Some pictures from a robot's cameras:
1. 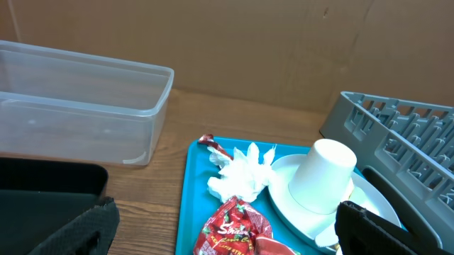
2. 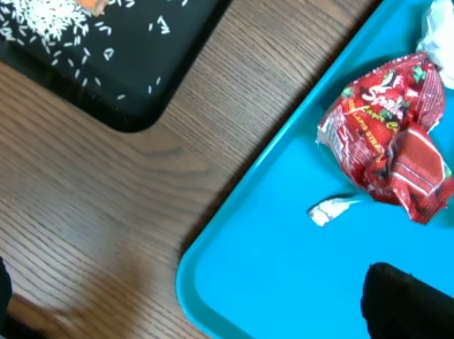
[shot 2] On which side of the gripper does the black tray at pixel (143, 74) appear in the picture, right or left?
Left

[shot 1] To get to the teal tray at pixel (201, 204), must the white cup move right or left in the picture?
Left

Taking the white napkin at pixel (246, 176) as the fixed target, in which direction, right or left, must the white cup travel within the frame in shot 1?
Left

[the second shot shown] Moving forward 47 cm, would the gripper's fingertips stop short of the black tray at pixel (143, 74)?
No

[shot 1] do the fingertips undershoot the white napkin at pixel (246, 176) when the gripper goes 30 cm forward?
No

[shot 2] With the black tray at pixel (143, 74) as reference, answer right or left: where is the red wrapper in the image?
Right

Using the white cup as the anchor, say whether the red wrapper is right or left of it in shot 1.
Left

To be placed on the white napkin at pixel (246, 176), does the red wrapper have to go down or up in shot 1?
Up

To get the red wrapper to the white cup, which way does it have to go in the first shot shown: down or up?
Up

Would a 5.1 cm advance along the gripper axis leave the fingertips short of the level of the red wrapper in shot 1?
Yes

